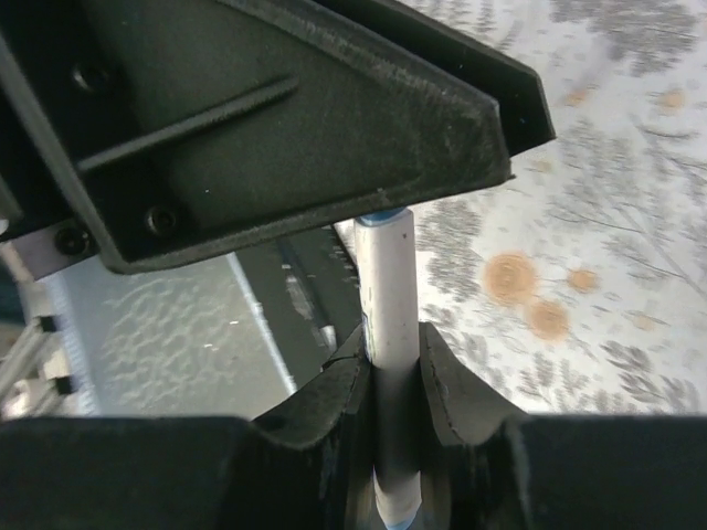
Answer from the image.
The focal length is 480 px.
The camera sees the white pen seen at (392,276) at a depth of 9.8 centimetres.
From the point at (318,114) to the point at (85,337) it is 75.8 centimetres.
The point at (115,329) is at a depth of 67.7 centimetres.
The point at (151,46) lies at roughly 9.4 centimetres from the camera.
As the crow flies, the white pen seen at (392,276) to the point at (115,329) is 67.1 centimetres.
